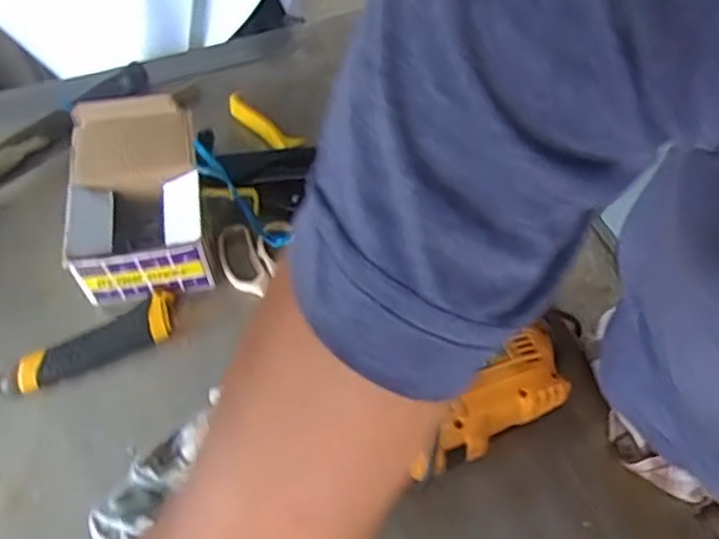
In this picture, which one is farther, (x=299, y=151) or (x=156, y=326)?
(x=299, y=151)

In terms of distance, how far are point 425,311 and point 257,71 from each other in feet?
2.225

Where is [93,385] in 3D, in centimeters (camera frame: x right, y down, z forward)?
(-22.3, 9.5, 58.0)

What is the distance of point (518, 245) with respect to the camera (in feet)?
0.569

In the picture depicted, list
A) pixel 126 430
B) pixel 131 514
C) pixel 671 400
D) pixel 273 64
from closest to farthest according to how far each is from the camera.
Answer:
pixel 671 400 < pixel 131 514 < pixel 126 430 < pixel 273 64

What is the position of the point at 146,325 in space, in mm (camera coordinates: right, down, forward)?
(-185, 47, 597)

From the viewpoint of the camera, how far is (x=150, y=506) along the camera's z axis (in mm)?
503

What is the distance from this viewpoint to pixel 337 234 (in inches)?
7.12

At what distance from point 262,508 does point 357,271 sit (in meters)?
0.083

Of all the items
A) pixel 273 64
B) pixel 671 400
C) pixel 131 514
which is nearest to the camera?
pixel 671 400

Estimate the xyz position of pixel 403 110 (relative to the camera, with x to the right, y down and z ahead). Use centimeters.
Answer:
(1.1, -3.9, 16.0)

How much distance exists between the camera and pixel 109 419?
22.21 inches

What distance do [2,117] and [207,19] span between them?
319 mm

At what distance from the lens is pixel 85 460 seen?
554 mm

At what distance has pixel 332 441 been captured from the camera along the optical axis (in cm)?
21.0

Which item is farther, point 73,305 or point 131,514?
point 73,305

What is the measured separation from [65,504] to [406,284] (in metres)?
0.475

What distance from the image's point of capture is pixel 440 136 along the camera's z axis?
16.1 centimetres

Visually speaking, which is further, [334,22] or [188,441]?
[334,22]

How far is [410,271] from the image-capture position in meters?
0.172

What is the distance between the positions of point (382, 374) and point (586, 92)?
8.8 centimetres

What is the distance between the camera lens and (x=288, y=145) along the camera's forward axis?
0.692m

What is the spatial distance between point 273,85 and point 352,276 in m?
0.657
